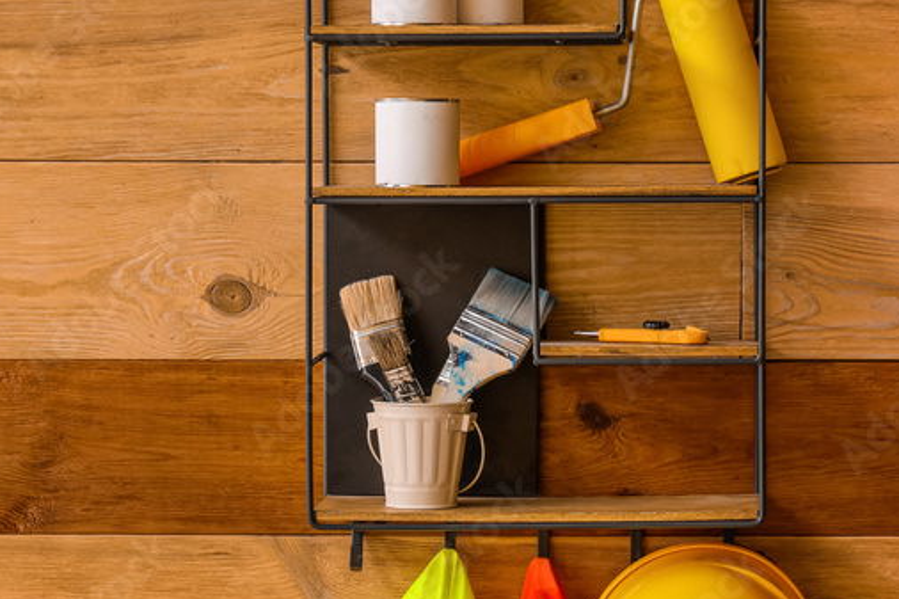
[request] What width must the gripper clear to close on the brush holder cup (m)?
[reply] roughly 0.10 meters
[request] Give the 3D distance separating the brush holder cup @ <423, 452> and the paint brush @ <489, 335>. Give it in m.
[reply] roughly 0.15 meters
[request] Give me the width of the paint brush @ <489, 335>, please. Give it in m.
[reply] roughly 0.07 meters
